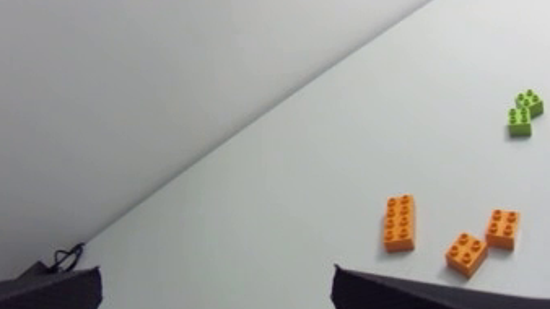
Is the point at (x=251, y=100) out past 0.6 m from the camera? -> yes
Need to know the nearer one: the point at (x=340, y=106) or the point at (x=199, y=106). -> point at (x=340, y=106)
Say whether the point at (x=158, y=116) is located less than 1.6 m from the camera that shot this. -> yes
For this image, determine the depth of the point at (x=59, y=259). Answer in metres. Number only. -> 0.795
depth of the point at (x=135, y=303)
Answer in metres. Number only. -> 0.522
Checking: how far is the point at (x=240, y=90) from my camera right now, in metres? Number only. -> 0.810
